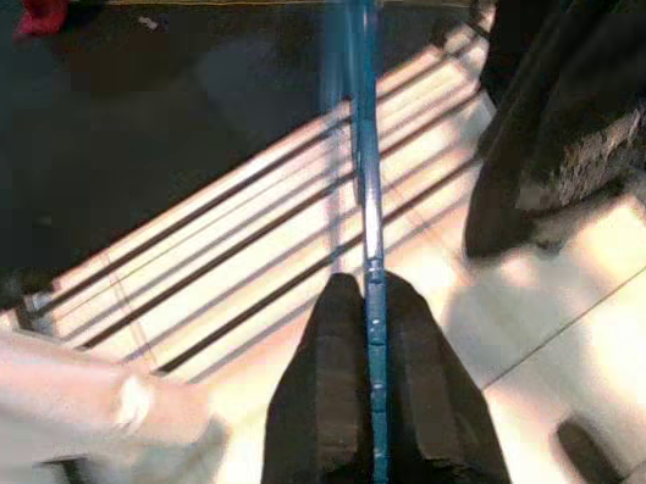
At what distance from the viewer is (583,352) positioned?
0.729 metres

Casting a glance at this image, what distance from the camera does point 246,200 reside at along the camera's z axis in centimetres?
93.8

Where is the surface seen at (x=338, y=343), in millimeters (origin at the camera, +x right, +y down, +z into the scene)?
(2, 15, 75)

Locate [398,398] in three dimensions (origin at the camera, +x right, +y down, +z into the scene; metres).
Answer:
(0.010, 0.021, 0.067)

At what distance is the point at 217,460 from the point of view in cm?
76.2

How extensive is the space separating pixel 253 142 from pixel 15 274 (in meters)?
0.474

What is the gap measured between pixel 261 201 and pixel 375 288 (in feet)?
2.824

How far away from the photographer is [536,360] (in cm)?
73.8

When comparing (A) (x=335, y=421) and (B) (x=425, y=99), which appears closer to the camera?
(A) (x=335, y=421)

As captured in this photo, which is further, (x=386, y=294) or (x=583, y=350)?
(x=583, y=350)

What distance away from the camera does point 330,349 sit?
0.074 meters

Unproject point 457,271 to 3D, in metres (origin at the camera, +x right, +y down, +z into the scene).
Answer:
(0.219, 0.048, 0.815)

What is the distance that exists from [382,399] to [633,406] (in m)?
0.774

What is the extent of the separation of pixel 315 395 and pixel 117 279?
93.1 cm

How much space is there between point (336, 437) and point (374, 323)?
1.9 cm

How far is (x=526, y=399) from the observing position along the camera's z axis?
0.717 m

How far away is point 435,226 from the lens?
0.852 m

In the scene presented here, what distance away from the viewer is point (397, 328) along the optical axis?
76 millimetres

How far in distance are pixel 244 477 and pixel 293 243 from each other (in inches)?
14.82

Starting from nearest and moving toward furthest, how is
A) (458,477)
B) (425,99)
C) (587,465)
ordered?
(458,477) → (587,465) → (425,99)

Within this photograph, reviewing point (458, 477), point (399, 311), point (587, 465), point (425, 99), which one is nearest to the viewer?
point (458, 477)

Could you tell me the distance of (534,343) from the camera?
0.751m

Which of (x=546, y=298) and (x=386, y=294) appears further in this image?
(x=546, y=298)
